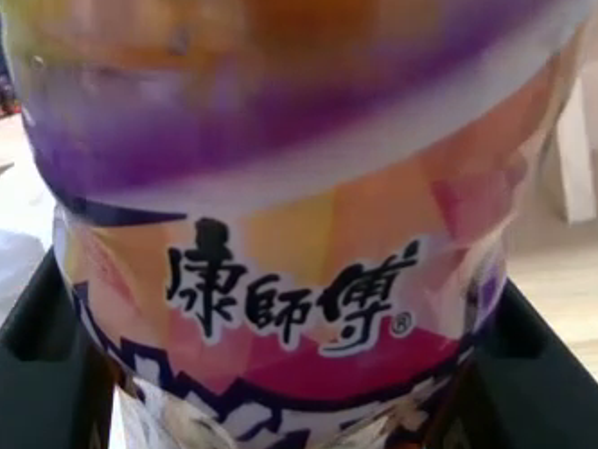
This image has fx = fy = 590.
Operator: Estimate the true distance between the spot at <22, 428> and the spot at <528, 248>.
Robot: 426 millimetres.
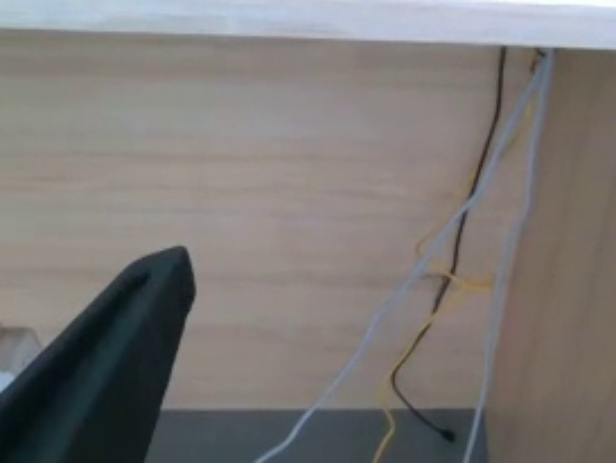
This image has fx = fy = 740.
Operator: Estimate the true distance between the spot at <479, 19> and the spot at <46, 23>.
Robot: 168 millimetres.
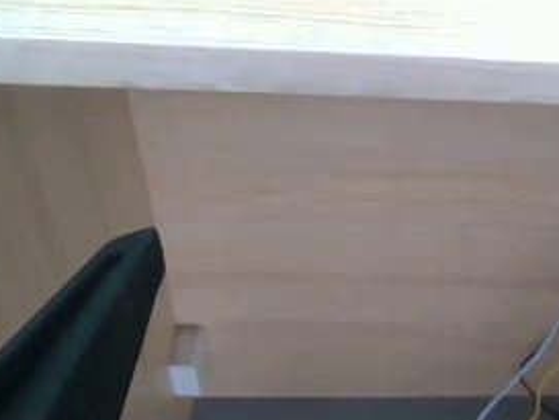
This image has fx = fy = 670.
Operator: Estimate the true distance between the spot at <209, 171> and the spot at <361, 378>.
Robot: 501 millimetres.
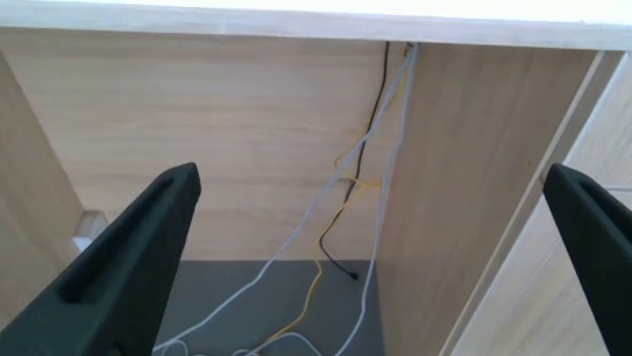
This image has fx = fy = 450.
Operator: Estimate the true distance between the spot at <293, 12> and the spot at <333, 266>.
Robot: 1016 millimetres.
